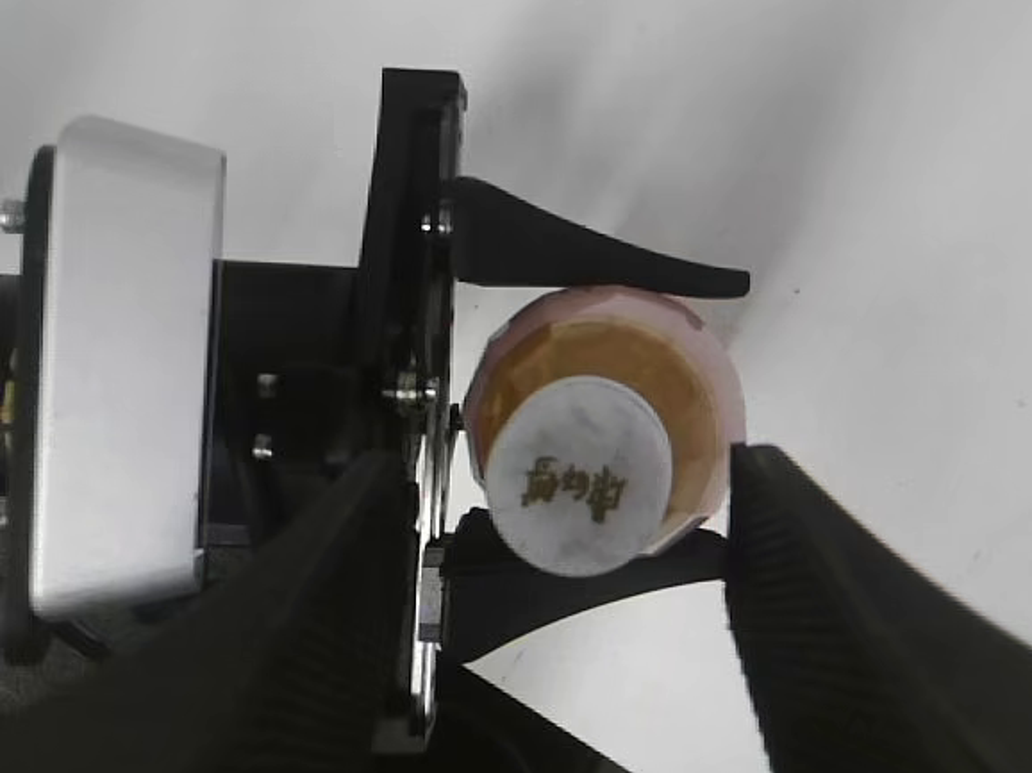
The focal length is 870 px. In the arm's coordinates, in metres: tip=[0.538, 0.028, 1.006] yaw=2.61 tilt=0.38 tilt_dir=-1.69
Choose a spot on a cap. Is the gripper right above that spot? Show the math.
Cap: pixel (581, 484)
Spot straight below the gripper: (577, 492)
Gap right in the image ≈ 0.000 m
Gap up in the image ≈ 0.001 m
Image right, in the arm's axes = (cos(yaw), sin(yaw)) = (cos(2.61), sin(2.61)) = (-0.862, 0.507)
Image up, in the arm's axes = (-sin(yaw), cos(yaw)) = (-0.507, -0.862)
Move = gap right × image right + gap up × image up = 0.000 × (-0.862, 0.507) + 0.001 × (-0.507, -0.862) = (-0.001, -0.001) m
Goal = tip + move = (0.538, 0.028) + (-0.001, -0.001) = (0.537, 0.027) m
Distance to move = √((-0.001)² + (-0.001)²) = 0.001 m
Lined up (within 0.02 m)? 0.001 < 0.02, so yes
